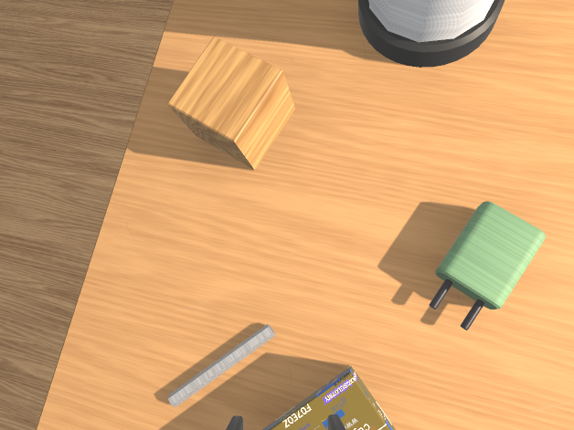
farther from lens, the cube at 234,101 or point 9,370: Point 9,370
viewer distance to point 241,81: 25.3 cm
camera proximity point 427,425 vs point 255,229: Point 427,425
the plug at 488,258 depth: 23.6 cm
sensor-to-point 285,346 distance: 26.4 cm
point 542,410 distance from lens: 23.5 cm
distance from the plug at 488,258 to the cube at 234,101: 16.2 cm
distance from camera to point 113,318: 28.6 cm
